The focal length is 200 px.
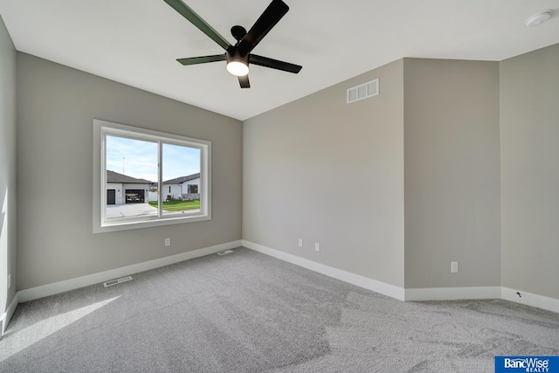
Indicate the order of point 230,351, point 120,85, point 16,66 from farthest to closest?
point 120,85
point 16,66
point 230,351

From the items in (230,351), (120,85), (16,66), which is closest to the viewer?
(230,351)

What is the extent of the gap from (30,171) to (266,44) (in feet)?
9.87

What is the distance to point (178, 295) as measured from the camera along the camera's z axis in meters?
2.46

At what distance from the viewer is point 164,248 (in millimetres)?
3389

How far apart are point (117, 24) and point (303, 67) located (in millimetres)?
1937

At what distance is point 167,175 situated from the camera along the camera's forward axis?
3.57 metres

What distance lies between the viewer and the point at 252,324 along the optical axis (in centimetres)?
195

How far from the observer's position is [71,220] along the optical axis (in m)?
2.56

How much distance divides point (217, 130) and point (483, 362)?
452cm

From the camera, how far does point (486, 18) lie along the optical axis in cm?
179

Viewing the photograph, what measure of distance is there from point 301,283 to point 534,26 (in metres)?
3.58

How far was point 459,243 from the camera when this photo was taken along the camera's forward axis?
2.38m

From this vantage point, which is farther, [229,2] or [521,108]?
[521,108]

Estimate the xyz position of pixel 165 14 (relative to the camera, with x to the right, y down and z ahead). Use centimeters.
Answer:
(-99, -149, 176)

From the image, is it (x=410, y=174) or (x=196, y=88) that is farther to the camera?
(x=196, y=88)

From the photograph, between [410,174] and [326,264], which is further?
[326,264]

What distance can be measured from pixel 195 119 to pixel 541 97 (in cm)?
466

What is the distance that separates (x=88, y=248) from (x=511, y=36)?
5.37m

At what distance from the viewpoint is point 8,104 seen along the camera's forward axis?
198 centimetres

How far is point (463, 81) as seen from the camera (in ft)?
7.87

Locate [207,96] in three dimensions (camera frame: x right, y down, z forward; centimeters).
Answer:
(-119, -148, 335)

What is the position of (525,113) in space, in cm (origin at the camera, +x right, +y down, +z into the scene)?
(272, -81, 225)
